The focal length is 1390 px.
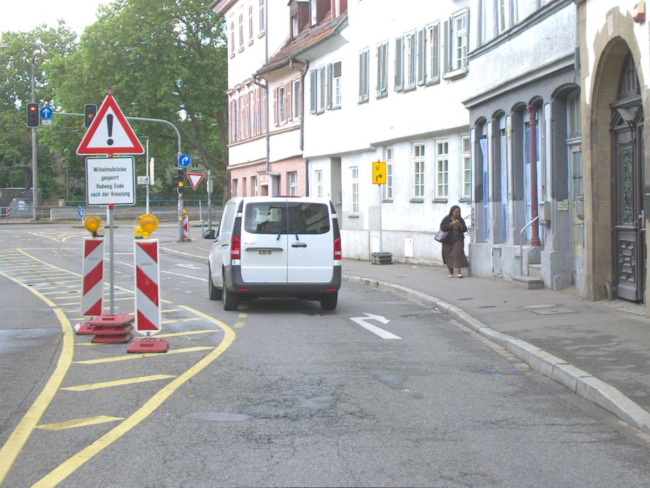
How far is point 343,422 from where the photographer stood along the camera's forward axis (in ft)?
34.9

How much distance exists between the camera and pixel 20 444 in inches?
373

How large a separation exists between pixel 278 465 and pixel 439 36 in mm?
29718

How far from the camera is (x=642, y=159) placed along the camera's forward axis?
19687 mm

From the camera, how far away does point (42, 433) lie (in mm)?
9922

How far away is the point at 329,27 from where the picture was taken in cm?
5096

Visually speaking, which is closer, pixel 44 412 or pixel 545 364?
pixel 44 412

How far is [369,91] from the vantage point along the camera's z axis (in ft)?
144

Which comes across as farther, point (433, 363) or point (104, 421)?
point (433, 363)

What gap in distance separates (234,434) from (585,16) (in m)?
14.0

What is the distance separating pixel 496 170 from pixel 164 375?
1811cm

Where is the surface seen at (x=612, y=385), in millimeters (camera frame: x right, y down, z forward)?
(2519, 1229, 12193)

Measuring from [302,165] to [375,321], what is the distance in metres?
32.9

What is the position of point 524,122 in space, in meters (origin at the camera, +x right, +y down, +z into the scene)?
(3.87, -2.34, 27.00)

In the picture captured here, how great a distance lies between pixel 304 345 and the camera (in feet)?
55.9

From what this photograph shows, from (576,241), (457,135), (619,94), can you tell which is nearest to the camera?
(619,94)

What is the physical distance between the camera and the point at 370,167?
4472cm

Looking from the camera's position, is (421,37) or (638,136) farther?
(421,37)

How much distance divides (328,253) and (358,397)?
967 cm

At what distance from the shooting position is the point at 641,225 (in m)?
19.9

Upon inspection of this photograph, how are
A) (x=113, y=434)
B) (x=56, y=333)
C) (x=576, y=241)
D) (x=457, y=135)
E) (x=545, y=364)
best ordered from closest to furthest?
(x=113, y=434)
(x=545, y=364)
(x=56, y=333)
(x=576, y=241)
(x=457, y=135)

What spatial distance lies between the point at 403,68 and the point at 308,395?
2884 cm

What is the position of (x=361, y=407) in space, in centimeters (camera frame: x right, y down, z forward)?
(30, 133, 1146)
